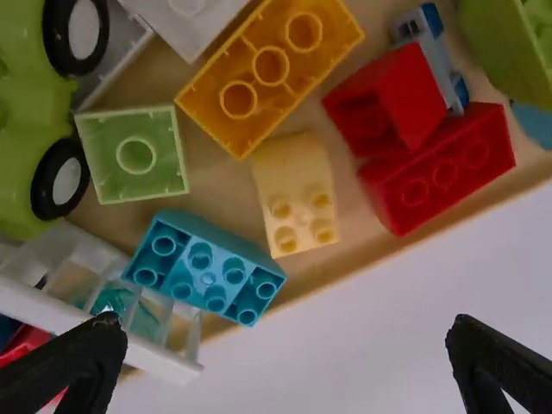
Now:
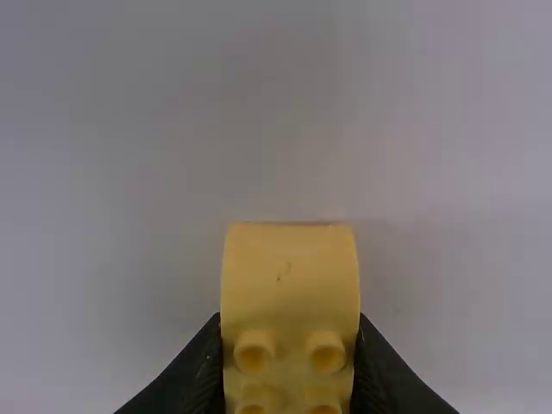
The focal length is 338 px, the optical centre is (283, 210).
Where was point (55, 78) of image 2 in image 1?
out of view
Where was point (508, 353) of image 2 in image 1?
out of view
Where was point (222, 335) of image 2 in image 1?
on the gripper
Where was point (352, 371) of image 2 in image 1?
on the gripper
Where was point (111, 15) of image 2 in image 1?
out of view
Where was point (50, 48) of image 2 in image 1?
out of view
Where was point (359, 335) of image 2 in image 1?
on the gripper
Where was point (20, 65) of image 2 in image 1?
out of view
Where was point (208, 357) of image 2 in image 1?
on the gripper
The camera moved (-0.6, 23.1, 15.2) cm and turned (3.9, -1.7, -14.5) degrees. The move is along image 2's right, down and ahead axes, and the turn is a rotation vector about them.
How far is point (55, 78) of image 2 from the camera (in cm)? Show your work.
In image 1: out of view, so can't triangulate
Depth ≈ 7.8 cm
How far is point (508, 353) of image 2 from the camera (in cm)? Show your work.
In image 1: out of view, so can't triangulate
Depth ≈ 11.7 cm
